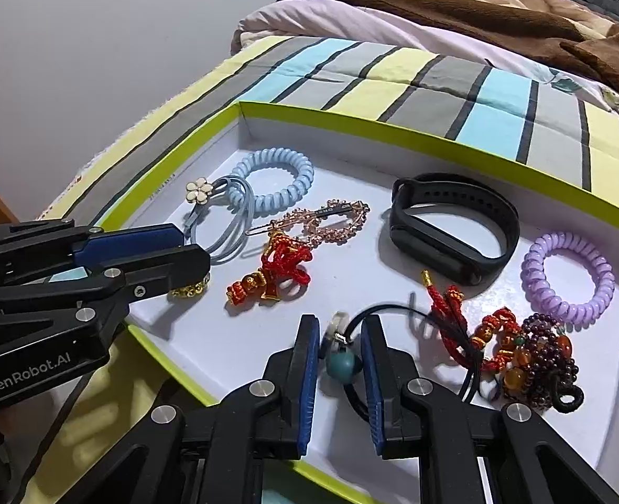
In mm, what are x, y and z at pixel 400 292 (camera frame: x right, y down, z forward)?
(40, 18, 138)

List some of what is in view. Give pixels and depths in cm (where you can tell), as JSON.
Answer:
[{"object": "blue coil tie", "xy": [298, 171]}, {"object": "teal bead pendant", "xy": [343, 363], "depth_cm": 11.3}, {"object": "black wristband", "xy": [445, 255], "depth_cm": 12.7}, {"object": "rose-gold clip", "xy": [335, 218], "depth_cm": 16.7}, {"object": "purple coil tie", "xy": [539, 260]}]

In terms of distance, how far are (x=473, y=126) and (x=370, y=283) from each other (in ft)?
0.49

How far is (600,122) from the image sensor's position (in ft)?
0.60

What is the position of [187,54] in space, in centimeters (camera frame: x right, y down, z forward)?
(-50.8, -78.2, 105.8)

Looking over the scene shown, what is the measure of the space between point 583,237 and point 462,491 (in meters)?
0.15

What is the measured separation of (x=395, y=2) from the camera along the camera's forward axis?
48.4 cm

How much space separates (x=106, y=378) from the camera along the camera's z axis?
5.52 inches

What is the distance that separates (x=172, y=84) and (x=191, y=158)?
118.7cm

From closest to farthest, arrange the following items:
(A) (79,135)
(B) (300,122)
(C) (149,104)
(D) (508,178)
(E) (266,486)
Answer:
(E) (266,486) → (D) (508,178) → (B) (300,122) → (A) (79,135) → (C) (149,104)

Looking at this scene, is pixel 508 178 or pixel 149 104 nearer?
pixel 508 178

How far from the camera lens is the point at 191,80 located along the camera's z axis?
3.746 feet

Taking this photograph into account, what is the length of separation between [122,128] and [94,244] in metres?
1.23

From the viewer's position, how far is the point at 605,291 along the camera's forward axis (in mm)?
105

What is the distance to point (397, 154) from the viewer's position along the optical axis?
166mm

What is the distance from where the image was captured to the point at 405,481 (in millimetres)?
93

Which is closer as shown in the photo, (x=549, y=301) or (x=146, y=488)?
(x=146, y=488)

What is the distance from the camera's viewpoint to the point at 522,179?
130mm
